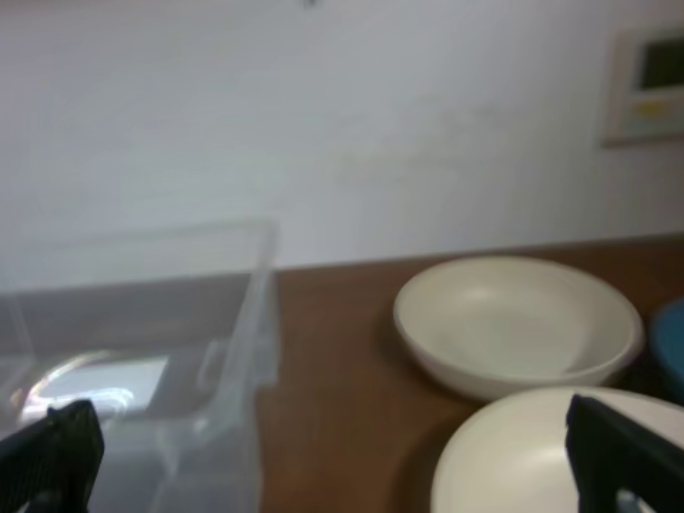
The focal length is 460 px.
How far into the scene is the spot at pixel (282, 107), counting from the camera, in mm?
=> 568 mm
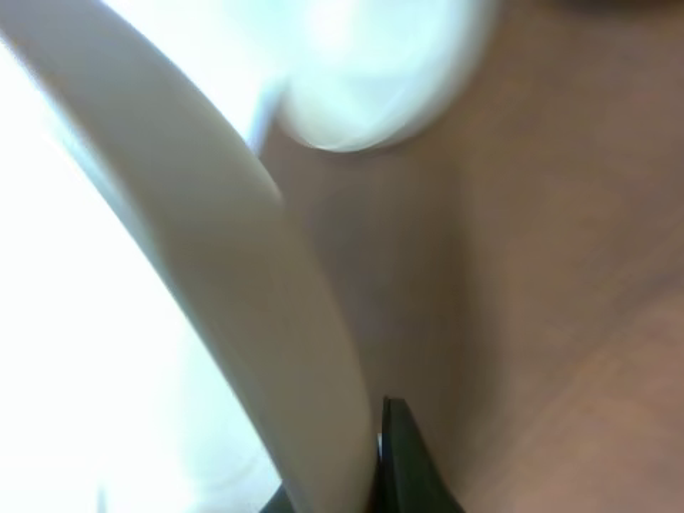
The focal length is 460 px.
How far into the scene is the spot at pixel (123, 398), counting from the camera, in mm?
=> 130 mm
